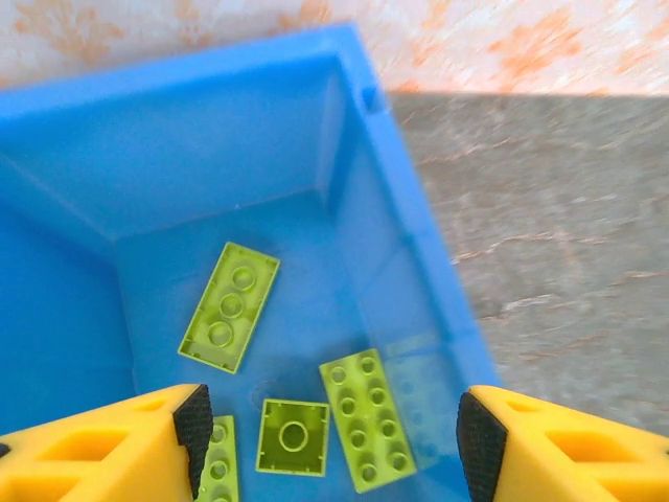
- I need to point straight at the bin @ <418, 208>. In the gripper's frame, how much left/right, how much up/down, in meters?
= right: 0.028; up: 0.025
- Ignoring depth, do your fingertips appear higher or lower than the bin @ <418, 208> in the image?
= lower
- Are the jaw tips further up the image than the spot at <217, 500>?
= yes
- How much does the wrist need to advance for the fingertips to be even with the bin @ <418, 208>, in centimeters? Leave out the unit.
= 6.3
